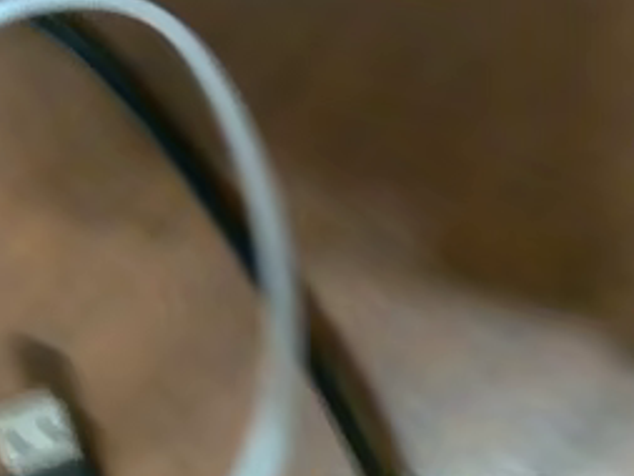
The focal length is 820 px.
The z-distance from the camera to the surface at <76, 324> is 14.8 centimetres.
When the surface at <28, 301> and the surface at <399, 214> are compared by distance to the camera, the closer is the surface at <399, 214>.
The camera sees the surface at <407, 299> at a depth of 12.9 centimetres.
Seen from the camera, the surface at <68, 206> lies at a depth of 14.4 centimetres.
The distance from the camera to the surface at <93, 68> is 13.9 centimetres.
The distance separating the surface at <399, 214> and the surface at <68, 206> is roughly 6.0 centimetres.
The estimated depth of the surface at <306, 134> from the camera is 13.0 centimetres.
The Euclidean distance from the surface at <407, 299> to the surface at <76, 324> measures 6.2 centimetres.
